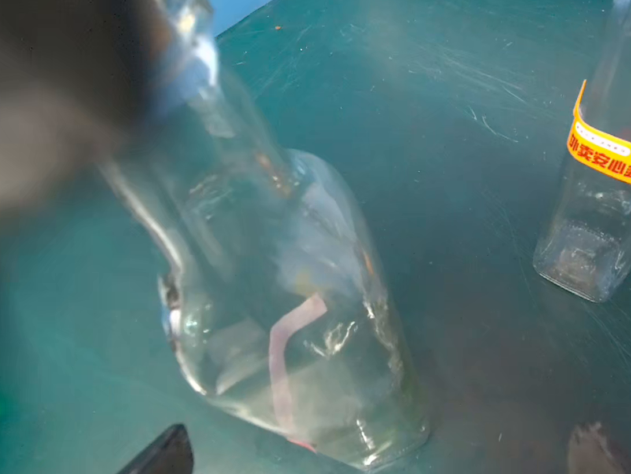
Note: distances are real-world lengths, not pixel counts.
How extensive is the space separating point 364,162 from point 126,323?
0.25 metres

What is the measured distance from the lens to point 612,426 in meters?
0.21

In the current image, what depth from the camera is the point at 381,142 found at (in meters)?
0.38

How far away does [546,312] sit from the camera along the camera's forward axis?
0.830 ft

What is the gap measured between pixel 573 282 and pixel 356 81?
308 mm

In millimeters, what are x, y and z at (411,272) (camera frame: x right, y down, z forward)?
(78, 26, 300)

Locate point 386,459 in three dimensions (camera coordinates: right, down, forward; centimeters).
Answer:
(4.5, 12.7, 23.8)

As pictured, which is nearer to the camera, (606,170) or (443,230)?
(606,170)

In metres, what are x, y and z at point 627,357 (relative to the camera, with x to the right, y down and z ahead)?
(0.200, 0.072, 0.223)

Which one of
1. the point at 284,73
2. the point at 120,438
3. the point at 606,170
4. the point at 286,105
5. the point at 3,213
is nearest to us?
the point at 3,213

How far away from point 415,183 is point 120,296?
27.9cm

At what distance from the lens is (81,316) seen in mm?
375

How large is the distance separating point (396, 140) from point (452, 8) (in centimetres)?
22.9

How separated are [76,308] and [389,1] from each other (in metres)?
0.50

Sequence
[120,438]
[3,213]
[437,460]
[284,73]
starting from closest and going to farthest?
[3,213] < [437,460] < [120,438] < [284,73]

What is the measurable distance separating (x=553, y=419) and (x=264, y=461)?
18.4 centimetres

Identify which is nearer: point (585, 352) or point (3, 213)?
point (3, 213)

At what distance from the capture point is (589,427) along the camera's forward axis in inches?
8.37

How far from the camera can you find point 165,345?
0.33 m

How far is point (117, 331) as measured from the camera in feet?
1.16

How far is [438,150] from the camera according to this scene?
357 mm

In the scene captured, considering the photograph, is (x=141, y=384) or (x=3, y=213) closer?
(x=3, y=213)

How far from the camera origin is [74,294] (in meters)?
0.39
